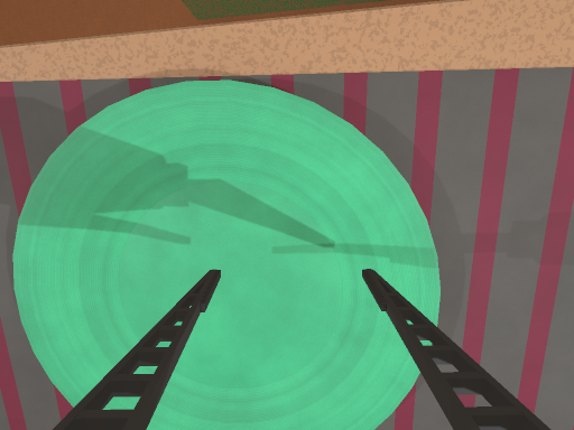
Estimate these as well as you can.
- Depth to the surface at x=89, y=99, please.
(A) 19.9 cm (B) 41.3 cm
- A
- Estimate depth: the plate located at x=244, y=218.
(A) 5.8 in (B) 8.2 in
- B
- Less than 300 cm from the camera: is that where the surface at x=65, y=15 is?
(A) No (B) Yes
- B
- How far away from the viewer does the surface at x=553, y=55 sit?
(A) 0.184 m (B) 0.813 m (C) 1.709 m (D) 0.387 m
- A
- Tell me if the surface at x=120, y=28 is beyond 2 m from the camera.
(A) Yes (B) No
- B
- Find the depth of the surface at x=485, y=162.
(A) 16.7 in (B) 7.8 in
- B
